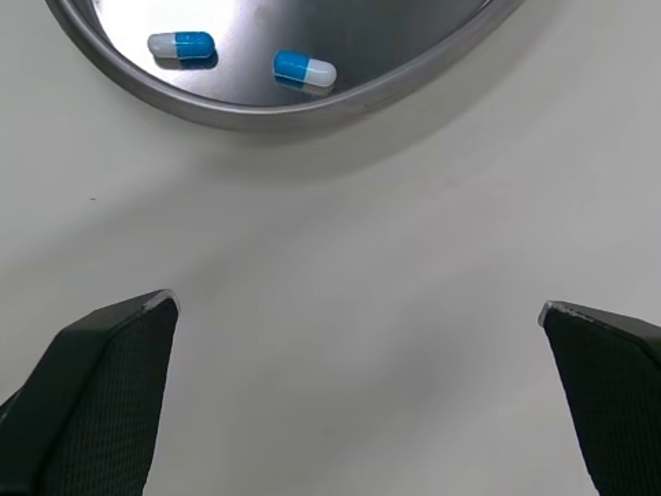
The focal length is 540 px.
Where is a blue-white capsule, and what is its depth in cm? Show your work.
Pixel: (180, 45)
Edge pixels: (148, 45), (214, 45)
Apparent size = 214 - 148 = 66 px
Physical size ~ 2.0 cm
Distance = focal length * physical size / apparent size = 540 * 2.0 / 66 = 16.4 cm
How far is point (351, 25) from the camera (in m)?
0.17
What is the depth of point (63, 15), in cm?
14.3
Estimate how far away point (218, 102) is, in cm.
14.8
